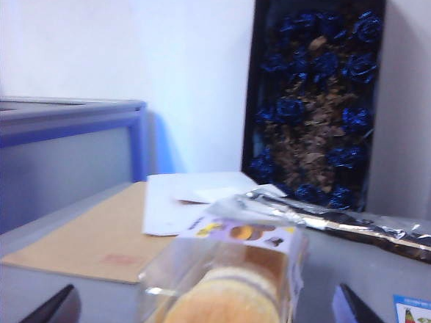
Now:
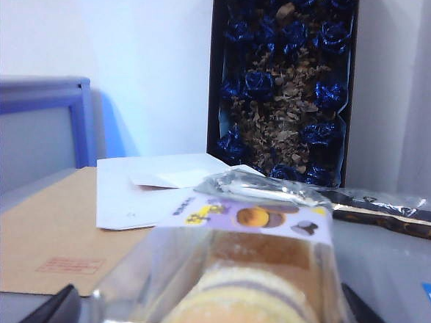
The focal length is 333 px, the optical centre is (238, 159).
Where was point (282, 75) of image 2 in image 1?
[312, 101]
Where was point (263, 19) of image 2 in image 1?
[296, 51]
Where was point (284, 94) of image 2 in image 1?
[313, 119]
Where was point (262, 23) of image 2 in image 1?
[294, 56]
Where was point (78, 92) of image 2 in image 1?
[137, 114]
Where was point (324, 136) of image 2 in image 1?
[348, 160]
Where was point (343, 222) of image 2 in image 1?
[345, 240]
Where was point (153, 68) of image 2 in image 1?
[199, 93]
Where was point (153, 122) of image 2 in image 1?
[198, 140]
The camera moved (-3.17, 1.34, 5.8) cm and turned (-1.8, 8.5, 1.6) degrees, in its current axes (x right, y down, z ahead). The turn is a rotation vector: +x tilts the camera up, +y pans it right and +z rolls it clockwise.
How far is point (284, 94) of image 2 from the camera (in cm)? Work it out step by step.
Match in image 1: (313, 119)
Lens distortion: small
Without the rotation = (313, 119) rotated by (1.8, -8.5, -1.6) degrees = (261, 108)
Parallax in x = 261 − 284 = -23 px
Pixels from centre = 261 − 238 = 23 px
Depth = (focal length × move right − pixels from centre × move ahead) / parallax = (333 × (-3.17) − 23 × 5.8) / (-23) = (-1055.61 − 133.4) / (-23) = -1189.01 / (-23) = 51.7 cm
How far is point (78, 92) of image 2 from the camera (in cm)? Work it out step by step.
Match in image 1: (137, 114)
Lens distortion: small
Without the rotation = (137, 114) rotated by (1.8, -8.5, -1.6) degrees = (78, 104)
Parallax in y = 104 − 92 = 12 px
Pixels from centre = 104 − 159 = -55 px
Depth = (focal length × move down − pixels from centre × move ahead) / parallax = (333 × 1.34 − (-55) × 5.8) / 12 = (446.22 − (-319)) / 12 = 765.22 / 12 = 63.8 cm
